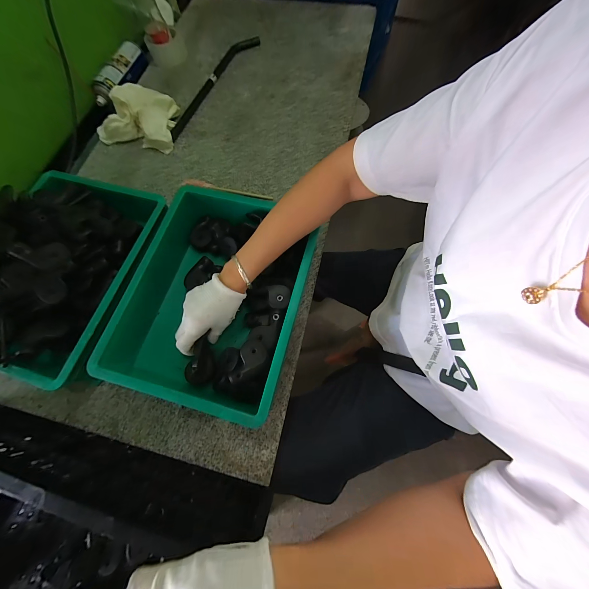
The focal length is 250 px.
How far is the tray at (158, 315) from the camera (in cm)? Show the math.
Edges: (245, 196), (177, 405)
True size ≈ 37.9 cm
Size in the image = √((245 - 177)² + (405 - 196)²) = 220 px
Depth = focal length · true size / size in the image = 250 · 37.9 / 220 = 43.1 cm
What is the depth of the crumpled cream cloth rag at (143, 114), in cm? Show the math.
Edges: (97, 130), (173, 143)
True size ≈ 18.8 cm
Size in the image = √((173 - 97)² + (143 - 130)²) = 77 px
Depth = focal length · true size / size in the image = 250 · 18.8 / 77 = 61.0 cm
